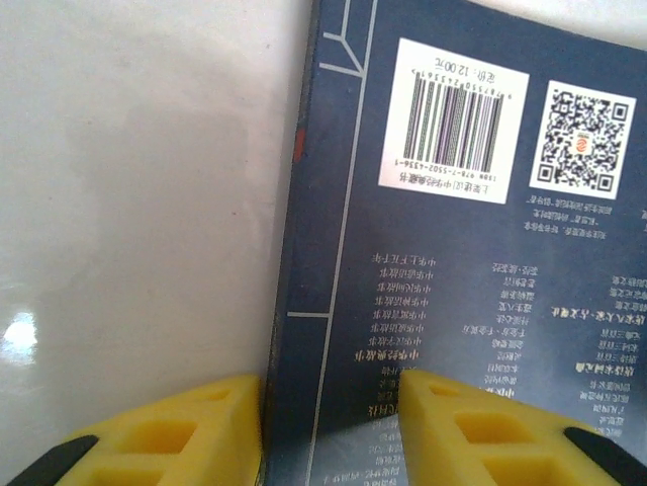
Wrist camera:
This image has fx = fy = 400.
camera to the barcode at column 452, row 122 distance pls Estimated at 8.4 centimetres.
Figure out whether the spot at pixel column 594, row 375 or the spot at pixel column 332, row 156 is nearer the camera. The spot at pixel column 332, row 156 is in front.
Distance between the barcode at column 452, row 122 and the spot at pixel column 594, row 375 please Looks like 7.7 centimetres.
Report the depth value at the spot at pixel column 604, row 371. I'd say 10.4 centimetres.
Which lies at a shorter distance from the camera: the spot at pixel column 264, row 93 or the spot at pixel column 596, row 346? The spot at pixel column 264, row 93 is in front.
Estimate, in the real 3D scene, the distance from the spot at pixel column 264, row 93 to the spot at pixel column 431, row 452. I'd say 7.2 centimetres.
